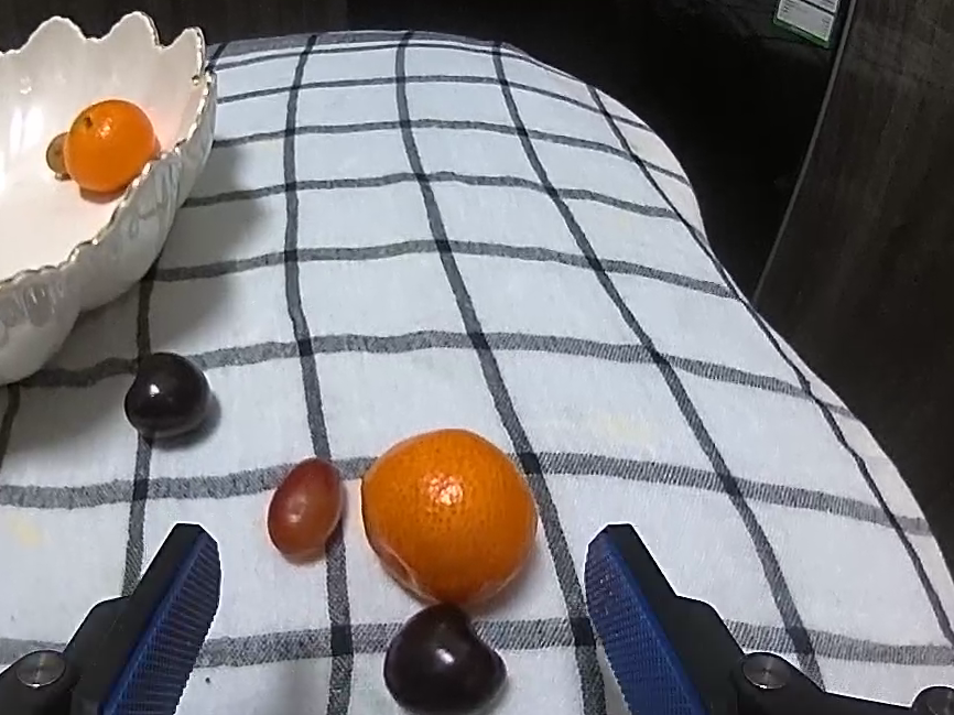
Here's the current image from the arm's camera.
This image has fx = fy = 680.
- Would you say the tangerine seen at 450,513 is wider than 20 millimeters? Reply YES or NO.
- YES
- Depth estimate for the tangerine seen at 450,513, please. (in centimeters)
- I'd say 14.8 centimeters.
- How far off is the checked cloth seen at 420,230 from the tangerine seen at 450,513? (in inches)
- Roughly 6.1 inches in a straight line.
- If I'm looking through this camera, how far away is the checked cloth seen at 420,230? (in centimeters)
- Roughly 27.8 centimeters from the viewpoint.
